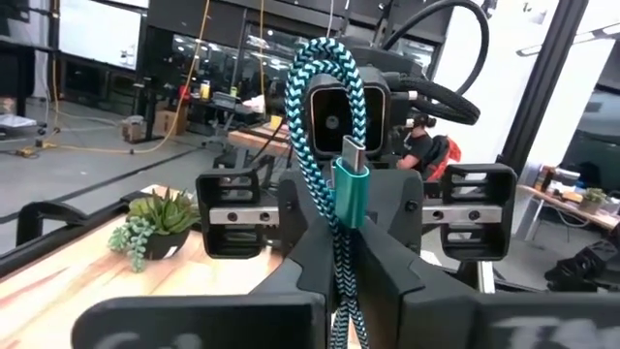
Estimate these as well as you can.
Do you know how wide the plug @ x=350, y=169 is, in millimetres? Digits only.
10
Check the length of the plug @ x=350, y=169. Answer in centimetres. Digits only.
2.7
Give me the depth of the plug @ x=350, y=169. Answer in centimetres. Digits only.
9.2
